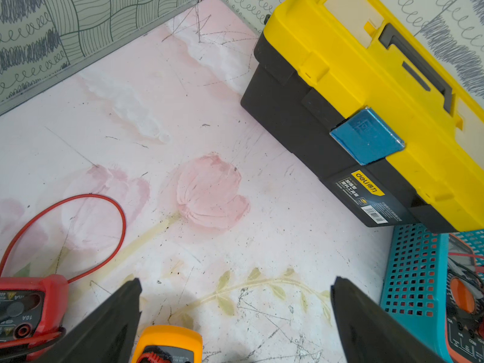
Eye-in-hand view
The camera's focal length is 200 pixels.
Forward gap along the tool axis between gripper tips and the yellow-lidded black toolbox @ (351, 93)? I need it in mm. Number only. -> 183
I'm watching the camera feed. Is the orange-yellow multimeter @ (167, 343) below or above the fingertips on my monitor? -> below
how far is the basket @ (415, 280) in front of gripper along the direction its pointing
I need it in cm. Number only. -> 14.2
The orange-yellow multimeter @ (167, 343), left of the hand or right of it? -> left
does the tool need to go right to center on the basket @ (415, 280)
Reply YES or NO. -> YES
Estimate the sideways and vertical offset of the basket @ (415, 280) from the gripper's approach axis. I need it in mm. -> right 265, down 178
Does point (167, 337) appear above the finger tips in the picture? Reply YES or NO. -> NO
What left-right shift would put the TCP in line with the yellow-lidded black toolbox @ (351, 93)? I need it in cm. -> right 12.9
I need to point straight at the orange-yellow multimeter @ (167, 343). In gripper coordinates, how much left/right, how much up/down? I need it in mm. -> left 67, down 132
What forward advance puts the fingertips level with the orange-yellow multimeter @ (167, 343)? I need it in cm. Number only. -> 4.4
